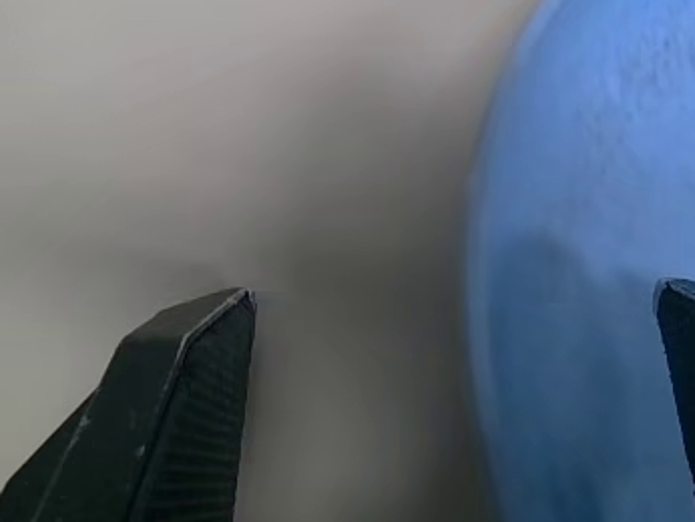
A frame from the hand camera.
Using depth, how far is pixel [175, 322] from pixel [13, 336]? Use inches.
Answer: about 1.4 inches
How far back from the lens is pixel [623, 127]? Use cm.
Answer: about 12.6 centimetres
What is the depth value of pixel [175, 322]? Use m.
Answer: about 0.087 metres
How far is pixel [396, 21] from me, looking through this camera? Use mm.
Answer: about 143 millimetres
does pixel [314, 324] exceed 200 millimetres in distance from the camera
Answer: no
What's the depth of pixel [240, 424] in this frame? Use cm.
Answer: about 9.7 centimetres
